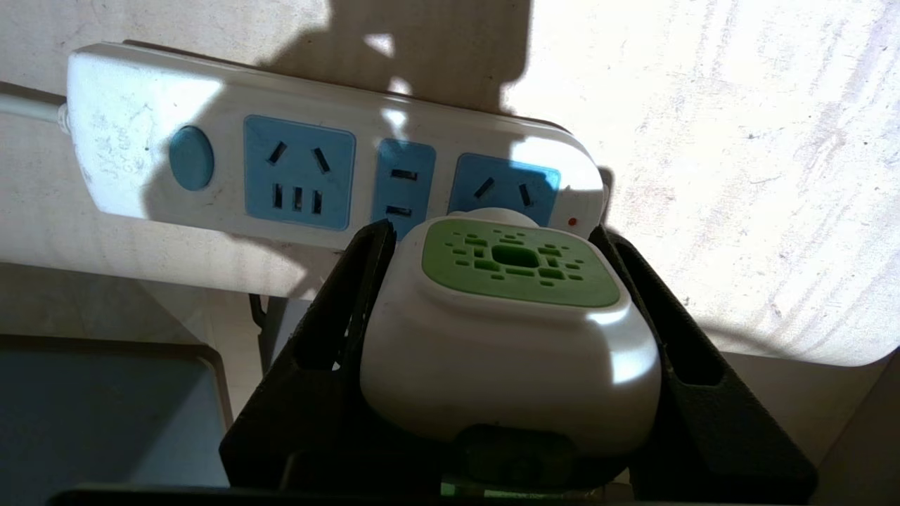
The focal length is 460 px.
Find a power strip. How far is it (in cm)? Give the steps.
Pixel: (140, 112)
Opposite edges: (66, 118), (604, 209)
Apparent size = √((604 − 66)² + (209 − 118)²) = 546 px
Real size ≈ 15.8 cm
Distance = focal length × real size / apparent size = 460 × 15.8 / 546 = 13.3 cm
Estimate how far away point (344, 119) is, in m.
0.127
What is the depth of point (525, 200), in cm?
13.8
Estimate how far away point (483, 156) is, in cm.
13.2
